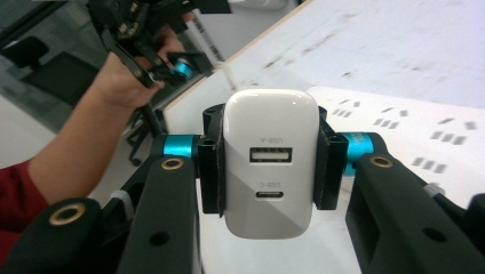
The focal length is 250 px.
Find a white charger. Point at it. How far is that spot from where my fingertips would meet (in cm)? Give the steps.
Where the fingertips would meet: at (261, 155), depth ~ 11.2 cm
White charger: at (270, 126), depth ~ 9.1 cm
Forward = object depth - fingertip depth = 9.1 - 11.2 = -2.1 cm
Right of the fingertips ~ 0.2 cm
Down from the fingertips ~ -1.2 cm
Straight-line distance = sqrt(forward**2 + right**2 + down**2) = sqrt((-2.1)**2 + 0.2**2 + (-1.2)**2) = 2.4 cm
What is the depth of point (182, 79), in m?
0.257
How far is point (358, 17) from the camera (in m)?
0.404
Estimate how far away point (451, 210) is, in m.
0.066
